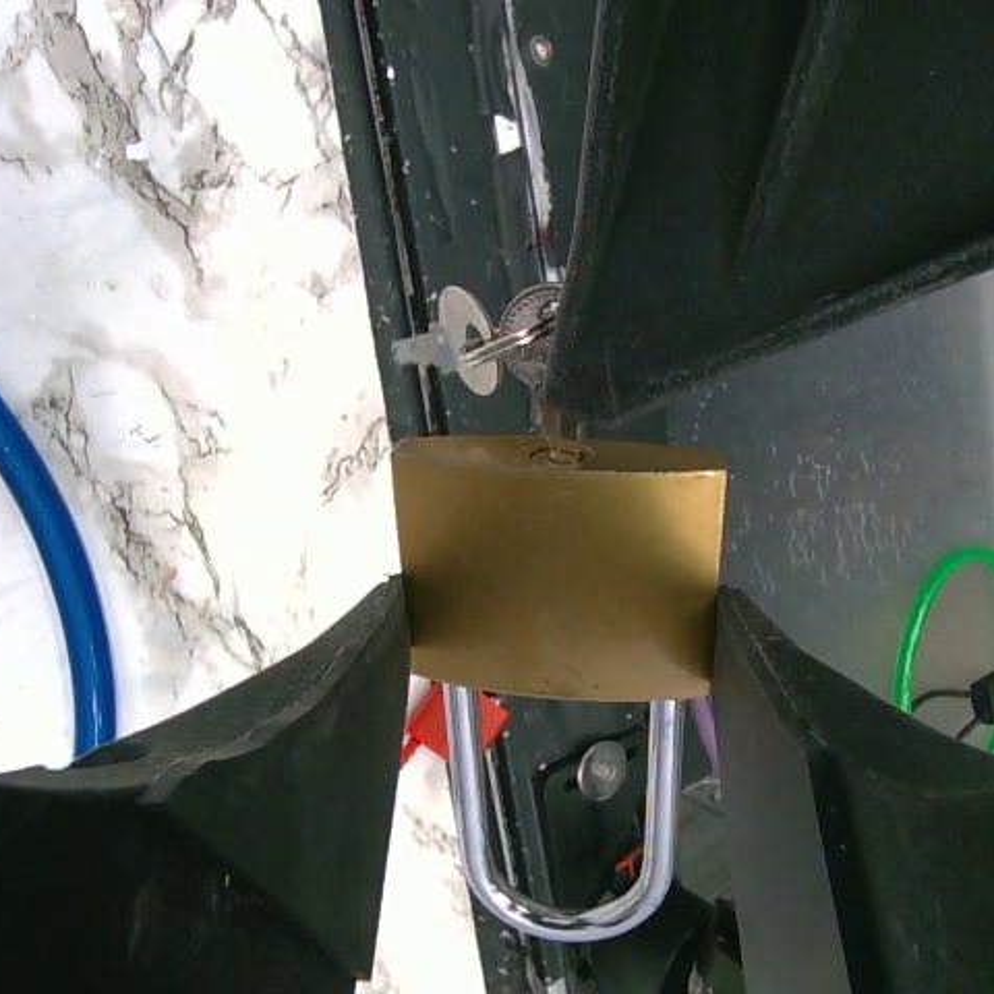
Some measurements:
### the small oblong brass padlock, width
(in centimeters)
5.4

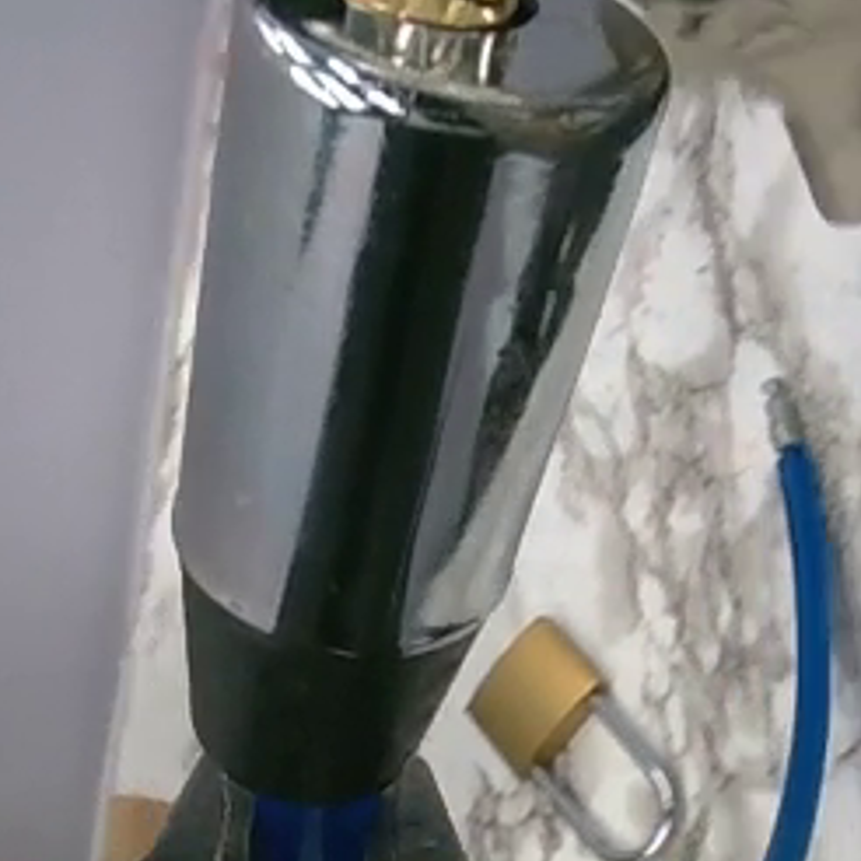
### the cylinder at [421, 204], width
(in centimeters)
2.7

